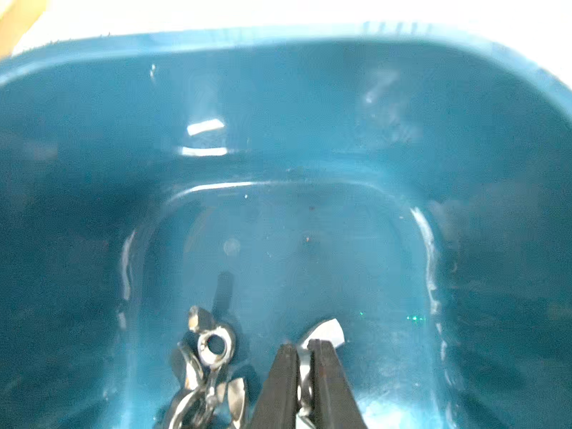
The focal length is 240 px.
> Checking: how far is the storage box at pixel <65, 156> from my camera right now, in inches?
3.1 in
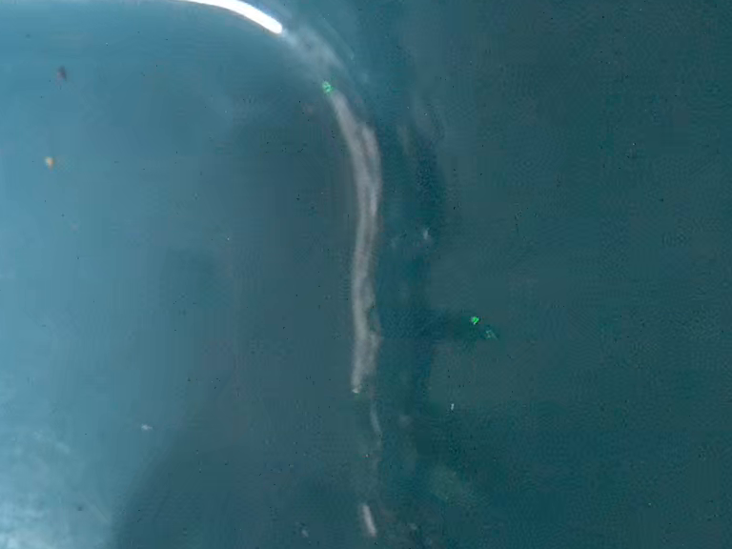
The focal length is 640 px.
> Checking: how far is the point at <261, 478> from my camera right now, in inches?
4.2 in
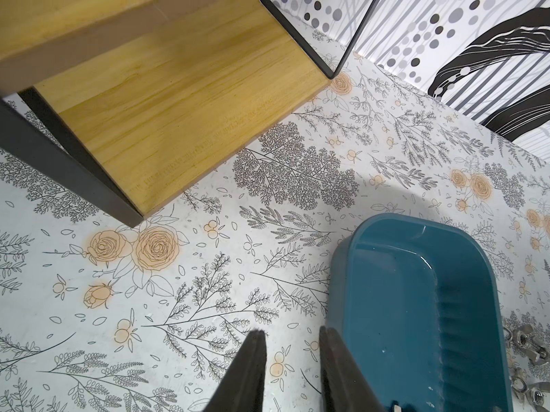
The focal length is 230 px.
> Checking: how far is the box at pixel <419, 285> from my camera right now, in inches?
10.4 in
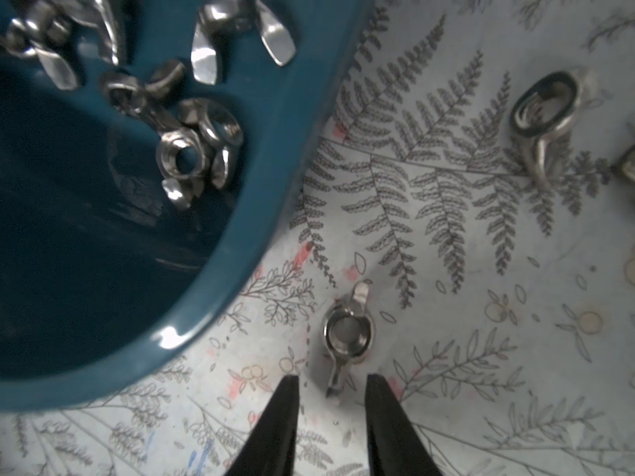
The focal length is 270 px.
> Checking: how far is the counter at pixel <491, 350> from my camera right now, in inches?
3.9 in
